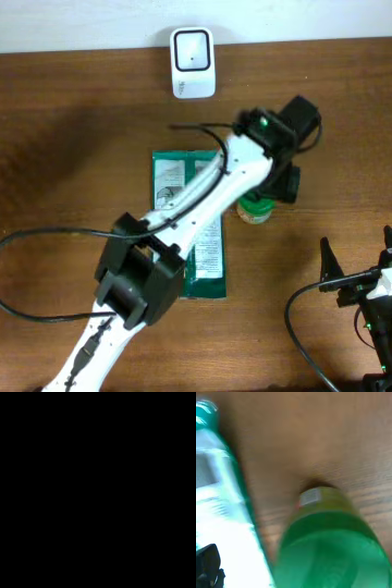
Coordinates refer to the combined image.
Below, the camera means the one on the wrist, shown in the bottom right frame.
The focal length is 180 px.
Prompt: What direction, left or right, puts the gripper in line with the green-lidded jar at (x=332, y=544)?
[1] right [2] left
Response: [1]

